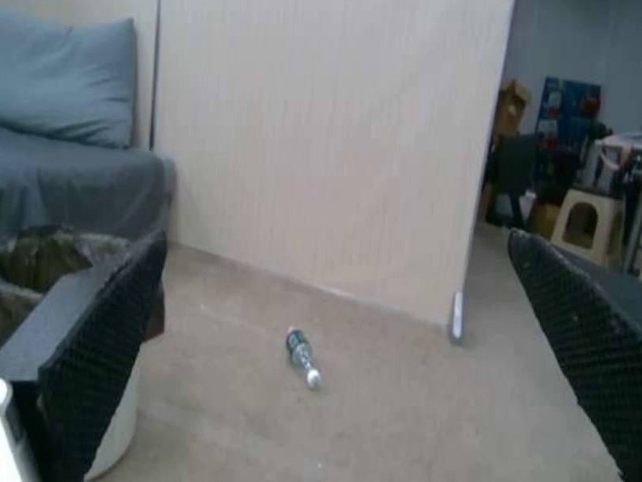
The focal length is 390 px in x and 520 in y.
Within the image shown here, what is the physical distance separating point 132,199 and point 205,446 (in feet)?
2.955

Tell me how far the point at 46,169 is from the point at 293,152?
812 millimetres

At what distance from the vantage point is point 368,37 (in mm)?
1367

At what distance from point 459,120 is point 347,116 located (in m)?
0.388

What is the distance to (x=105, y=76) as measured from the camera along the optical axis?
1495mm

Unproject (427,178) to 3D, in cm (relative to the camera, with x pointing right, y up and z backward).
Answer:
(37.8, 16.6, -139.8)

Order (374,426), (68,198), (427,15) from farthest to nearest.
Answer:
(427,15) → (68,198) → (374,426)

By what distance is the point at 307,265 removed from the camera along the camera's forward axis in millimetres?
1570

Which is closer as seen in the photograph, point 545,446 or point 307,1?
point 545,446

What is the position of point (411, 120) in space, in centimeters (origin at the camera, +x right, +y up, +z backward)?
(31.6, 31.8, -137.9)

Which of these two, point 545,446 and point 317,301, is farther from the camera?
point 317,301

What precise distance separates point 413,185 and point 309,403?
30.56 inches

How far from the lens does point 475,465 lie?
791 mm

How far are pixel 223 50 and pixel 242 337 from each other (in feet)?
2.911

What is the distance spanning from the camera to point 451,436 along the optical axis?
862 millimetres

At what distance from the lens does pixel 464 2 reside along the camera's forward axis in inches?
50.20

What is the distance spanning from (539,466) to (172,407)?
2.508ft

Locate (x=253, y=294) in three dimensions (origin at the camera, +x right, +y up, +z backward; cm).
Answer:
(-24.0, -14.1, -136.7)

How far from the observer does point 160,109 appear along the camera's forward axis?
1619mm

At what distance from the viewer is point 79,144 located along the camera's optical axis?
4.593 feet

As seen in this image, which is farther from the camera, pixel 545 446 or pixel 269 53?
pixel 269 53

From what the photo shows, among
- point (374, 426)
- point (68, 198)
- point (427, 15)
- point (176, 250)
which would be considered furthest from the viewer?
point (176, 250)

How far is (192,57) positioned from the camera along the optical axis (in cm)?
154.5
